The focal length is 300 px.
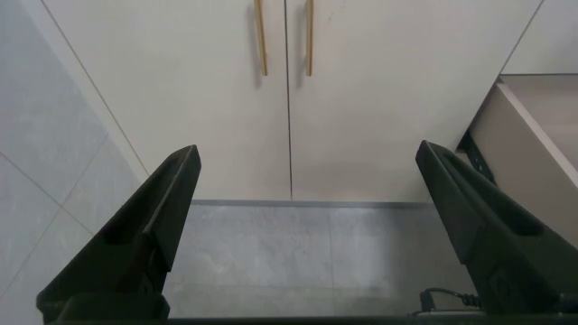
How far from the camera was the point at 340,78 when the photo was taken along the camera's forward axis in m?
0.57

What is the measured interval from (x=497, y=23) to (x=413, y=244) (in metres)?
0.63

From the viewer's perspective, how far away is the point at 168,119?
647 millimetres

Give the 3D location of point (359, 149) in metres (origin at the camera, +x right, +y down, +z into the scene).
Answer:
(0.173, -0.037, 0.716)

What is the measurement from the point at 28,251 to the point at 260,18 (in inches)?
21.86

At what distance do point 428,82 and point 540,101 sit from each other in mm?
249

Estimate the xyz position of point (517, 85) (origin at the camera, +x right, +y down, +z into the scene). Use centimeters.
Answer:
(44.9, -15.5, 57.5)

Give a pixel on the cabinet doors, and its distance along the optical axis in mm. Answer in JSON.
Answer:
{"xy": [181, 90], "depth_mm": 590}

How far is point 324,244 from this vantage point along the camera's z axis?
35.16 inches

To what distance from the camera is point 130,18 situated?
48.4 centimetres

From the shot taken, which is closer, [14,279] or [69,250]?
[14,279]

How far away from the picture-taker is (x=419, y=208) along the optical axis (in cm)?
98.2

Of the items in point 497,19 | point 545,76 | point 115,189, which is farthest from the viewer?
point 115,189

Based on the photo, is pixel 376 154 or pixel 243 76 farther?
pixel 376 154

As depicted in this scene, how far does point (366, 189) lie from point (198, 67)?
54.5 cm

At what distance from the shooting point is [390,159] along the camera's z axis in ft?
2.44

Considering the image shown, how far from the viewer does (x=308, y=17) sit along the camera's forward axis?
1.512ft

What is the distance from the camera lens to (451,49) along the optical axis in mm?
520
